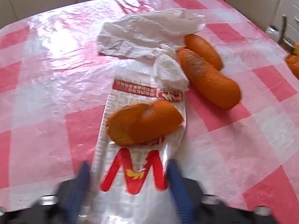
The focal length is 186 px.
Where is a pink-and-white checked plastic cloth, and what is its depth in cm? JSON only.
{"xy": [33, 91], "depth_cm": 17.5}
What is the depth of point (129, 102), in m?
0.16
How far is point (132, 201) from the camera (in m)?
0.11
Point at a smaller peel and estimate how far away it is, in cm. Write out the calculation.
Location: (144, 123)
Edges: (105, 129), (183, 117)
Span in the image = sqrt((183 - 105)^2 + (129 - 117)^2) = 79 px
Real span: about 5.6 cm
Depth = focal length * real span / span in the image = 186 * 5.6 / 79 = 13.2 cm
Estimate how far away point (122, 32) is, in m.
0.21
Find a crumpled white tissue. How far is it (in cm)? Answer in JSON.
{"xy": [147, 34], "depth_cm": 20.9}
